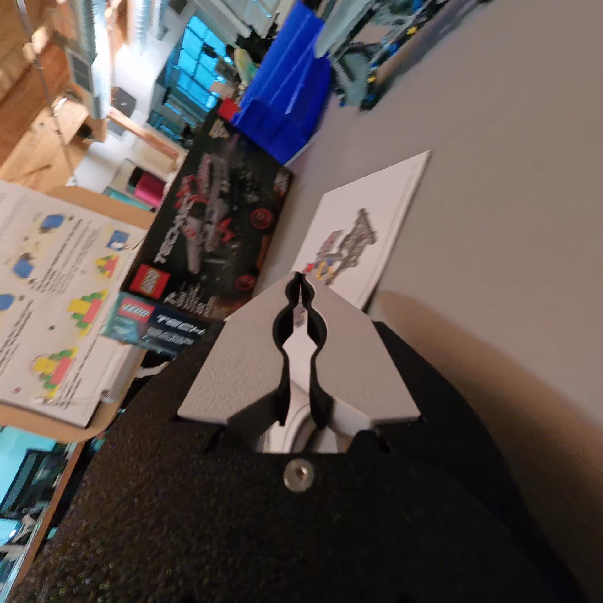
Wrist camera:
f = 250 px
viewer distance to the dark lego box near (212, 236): 32.1 cm.
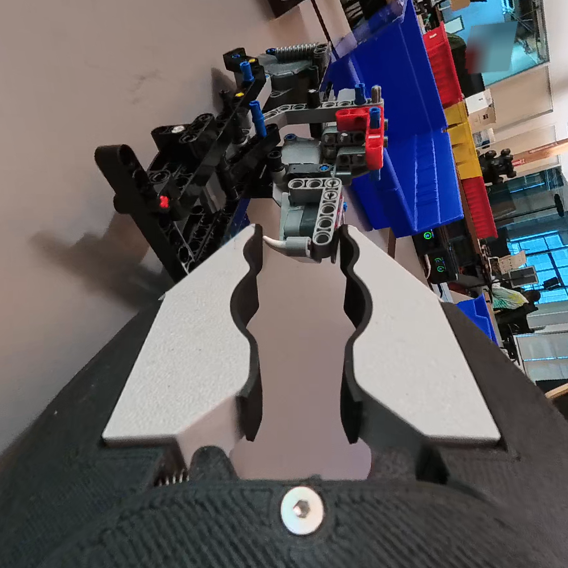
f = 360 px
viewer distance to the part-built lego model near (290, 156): 18.2 cm.
